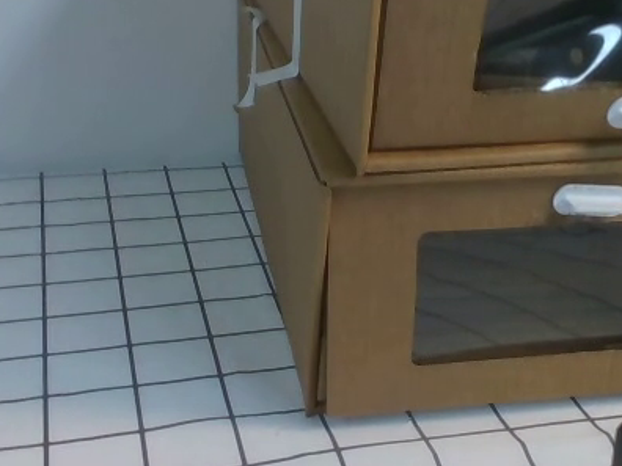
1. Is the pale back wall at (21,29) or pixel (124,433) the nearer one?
Pixel (124,433)
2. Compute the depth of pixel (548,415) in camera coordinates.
51.1 cm
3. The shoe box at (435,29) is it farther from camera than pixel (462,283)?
No
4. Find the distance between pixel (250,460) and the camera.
47.0 cm
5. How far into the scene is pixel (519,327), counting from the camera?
49.6 cm
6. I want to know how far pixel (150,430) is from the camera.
48.7 cm
